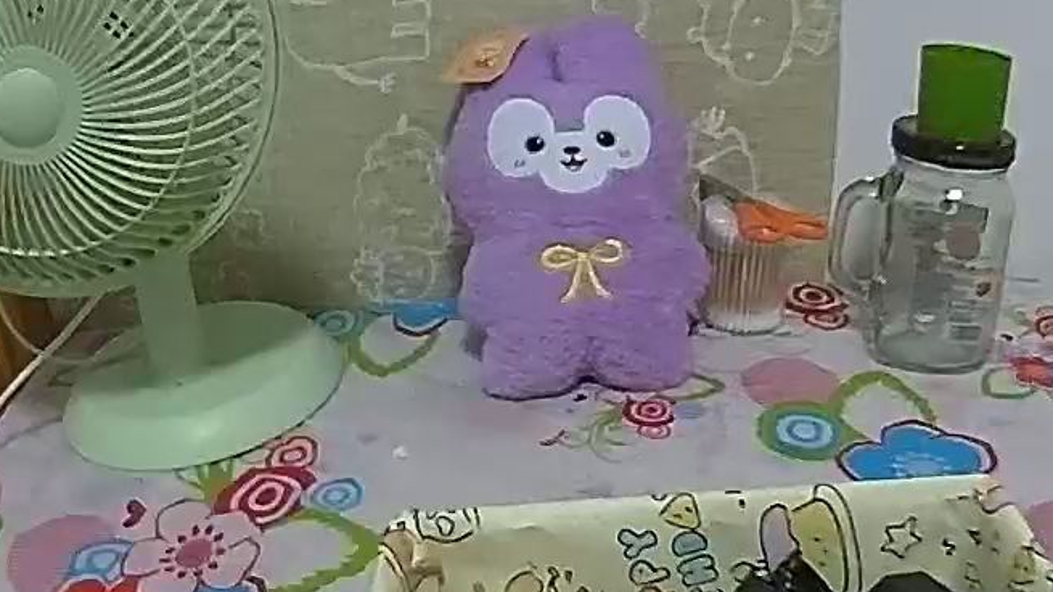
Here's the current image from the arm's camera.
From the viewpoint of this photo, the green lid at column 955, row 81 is fifty centimetres away.
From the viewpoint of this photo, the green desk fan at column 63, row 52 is thirty-three centimetres away.
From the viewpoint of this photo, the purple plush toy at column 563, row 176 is fifty-two centimetres away.
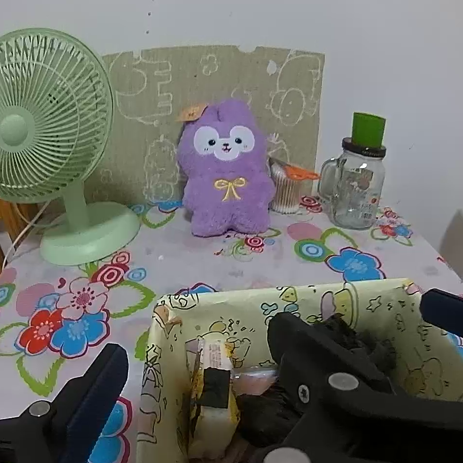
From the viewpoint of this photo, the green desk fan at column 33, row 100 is twenty-two centimetres away.
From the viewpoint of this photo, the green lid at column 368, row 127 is thirty-seven centimetres away.
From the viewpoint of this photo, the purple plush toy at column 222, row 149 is forty-one centimetres away.
